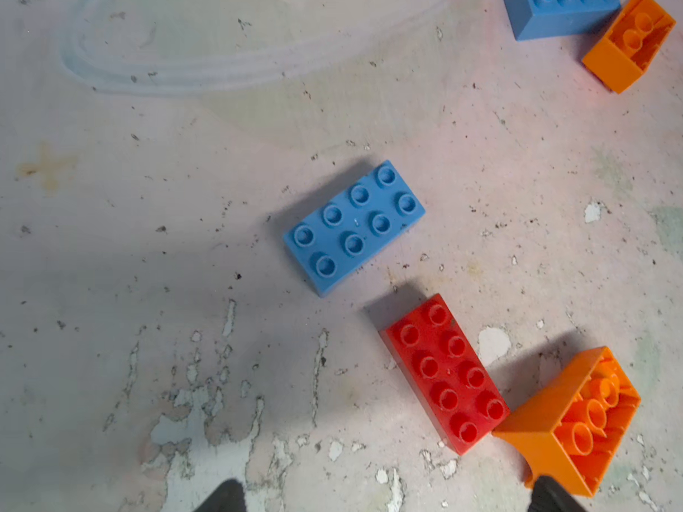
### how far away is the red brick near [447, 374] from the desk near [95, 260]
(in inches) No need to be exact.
7 in

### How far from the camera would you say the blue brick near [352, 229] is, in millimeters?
177 mm

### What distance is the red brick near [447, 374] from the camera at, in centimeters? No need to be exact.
17 cm

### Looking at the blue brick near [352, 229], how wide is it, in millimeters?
32 mm

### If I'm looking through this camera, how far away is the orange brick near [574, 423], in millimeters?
170 mm

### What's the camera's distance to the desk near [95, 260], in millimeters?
169 mm

